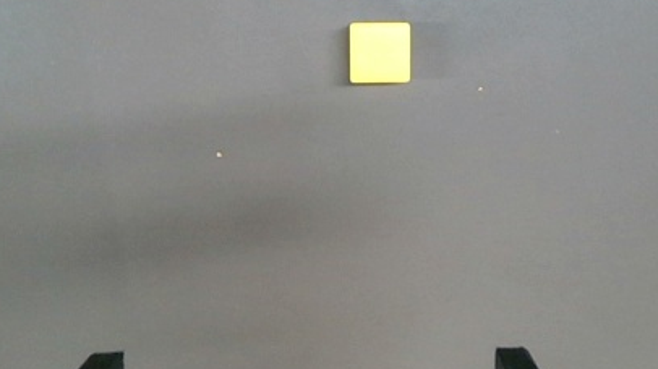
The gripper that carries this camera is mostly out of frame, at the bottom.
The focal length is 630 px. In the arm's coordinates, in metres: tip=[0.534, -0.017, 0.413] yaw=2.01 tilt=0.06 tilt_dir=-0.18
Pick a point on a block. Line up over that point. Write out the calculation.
Block: pixel (380, 52)
Where the gripper would land: (351, 124)
Error right in the image ≈ 0.026 m
Error up in the image ≈ 0.066 m
Image right, in the arm's axes = (cos(yaw), sin(yaw)) = (cos(2.01), sin(2.01)) = (-0.425, 0.905)
Image up, in the arm's axes = (-sin(yaw), cos(yaw)) = (-0.905, -0.425)
Move = error right × image right + error up × image up = 0.026 × (-0.425, 0.905) + 0.066 × (-0.905, -0.425) = (-0.071, -0.005) m
Goal = tip + move = (0.534, -0.017) + (-0.071, -0.005) = (0.463, -0.022) m
Distance to move = √((-0.071)² + (-0.005)²) = 0.071 m
Lined up to begin with (within 0.02 m)? 0.071 ≥ 0.02, so no
